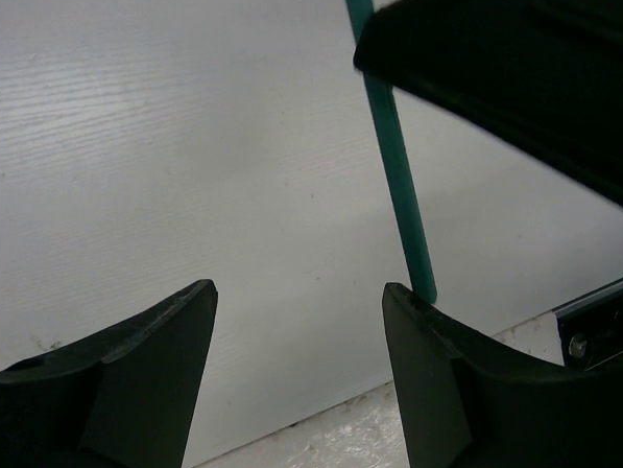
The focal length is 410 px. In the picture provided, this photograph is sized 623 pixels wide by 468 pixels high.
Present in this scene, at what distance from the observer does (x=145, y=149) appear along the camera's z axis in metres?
0.316

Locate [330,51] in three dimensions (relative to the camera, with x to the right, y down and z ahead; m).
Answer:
(0.016, -0.158, 0.356)

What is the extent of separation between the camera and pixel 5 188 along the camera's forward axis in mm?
290

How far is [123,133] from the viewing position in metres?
0.311

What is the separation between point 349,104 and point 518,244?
233 mm

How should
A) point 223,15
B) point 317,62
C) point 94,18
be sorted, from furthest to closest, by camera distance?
point 317,62
point 223,15
point 94,18

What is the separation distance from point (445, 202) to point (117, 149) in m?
0.293

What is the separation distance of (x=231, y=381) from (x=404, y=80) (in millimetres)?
313

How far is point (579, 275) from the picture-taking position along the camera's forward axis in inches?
17.98

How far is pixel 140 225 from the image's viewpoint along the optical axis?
1.041 ft

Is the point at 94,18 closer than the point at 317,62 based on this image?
Yes

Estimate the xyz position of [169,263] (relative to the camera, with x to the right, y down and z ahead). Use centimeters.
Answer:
(-11.3, 2.4, 32.5)

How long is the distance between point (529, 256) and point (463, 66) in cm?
40.9

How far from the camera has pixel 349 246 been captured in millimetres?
371

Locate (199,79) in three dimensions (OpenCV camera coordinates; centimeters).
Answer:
(-8.9, -12.2, 32.5)

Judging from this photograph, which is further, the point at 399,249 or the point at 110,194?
the point at 399,249

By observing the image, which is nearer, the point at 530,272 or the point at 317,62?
the point at 317,62

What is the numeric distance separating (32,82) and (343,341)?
0.319m

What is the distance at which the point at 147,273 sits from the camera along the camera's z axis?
0.321 metres

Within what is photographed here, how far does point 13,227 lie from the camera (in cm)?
29.2

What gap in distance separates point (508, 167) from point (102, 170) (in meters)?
0.378

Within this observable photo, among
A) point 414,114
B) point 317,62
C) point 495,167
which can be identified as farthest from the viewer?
point 495,167

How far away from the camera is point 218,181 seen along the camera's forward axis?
333 millimetres
